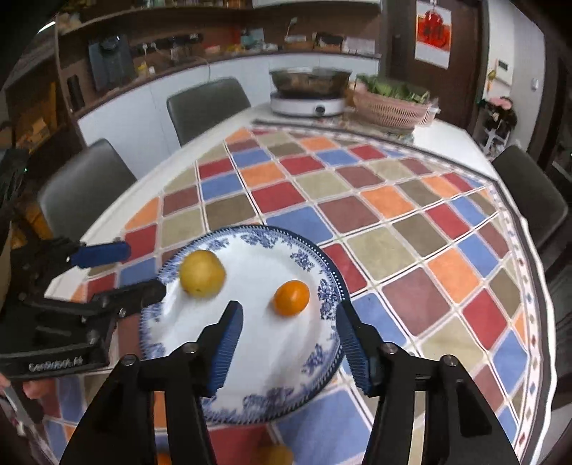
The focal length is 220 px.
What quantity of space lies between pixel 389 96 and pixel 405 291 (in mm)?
618

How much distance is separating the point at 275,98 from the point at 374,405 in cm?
73.8

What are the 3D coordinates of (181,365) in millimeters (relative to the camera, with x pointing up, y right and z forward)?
(-44, -40, 66)

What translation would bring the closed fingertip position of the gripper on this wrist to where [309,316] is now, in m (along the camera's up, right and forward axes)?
(-0.029, 0.018, 0.069)

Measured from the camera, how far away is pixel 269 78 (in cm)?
142.1

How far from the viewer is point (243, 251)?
0.252 meters

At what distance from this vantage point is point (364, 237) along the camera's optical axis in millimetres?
265

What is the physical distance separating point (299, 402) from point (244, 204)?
0.265 metres

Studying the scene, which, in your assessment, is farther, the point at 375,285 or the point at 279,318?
the point at 375,285

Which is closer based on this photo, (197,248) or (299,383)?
(299,383)

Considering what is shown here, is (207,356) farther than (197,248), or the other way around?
(197,248)

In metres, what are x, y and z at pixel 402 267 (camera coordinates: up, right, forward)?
(-0.024, 0.132, 0.233)

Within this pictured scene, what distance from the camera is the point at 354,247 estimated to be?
0.256 meters

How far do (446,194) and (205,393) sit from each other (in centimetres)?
44.1

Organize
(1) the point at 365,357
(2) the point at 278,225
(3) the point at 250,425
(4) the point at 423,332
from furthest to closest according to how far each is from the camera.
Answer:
(2) the point at 278,225 > (4) the point at 423,332 > (3) the point at 250,425 > (1) the point at 365,357

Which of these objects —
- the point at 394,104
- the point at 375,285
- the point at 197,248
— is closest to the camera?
the point at 375,285

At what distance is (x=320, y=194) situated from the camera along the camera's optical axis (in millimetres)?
325

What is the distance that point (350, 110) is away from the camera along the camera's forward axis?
0.645 meters

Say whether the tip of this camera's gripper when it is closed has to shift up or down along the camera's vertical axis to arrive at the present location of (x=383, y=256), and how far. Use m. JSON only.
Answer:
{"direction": "up", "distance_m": 0.025}

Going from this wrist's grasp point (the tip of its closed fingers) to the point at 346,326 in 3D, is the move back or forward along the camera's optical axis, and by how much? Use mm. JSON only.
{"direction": "back", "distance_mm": 29}

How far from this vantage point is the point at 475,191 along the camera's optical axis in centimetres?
33.9

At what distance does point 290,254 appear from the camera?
242 millimetres

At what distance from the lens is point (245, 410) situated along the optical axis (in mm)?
138

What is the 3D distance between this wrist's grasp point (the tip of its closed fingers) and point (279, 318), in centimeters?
7.9

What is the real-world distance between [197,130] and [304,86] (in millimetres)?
411

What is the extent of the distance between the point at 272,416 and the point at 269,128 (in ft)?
1.963

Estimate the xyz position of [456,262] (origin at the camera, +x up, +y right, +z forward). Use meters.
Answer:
(-0.021, 0.223, 0.232)
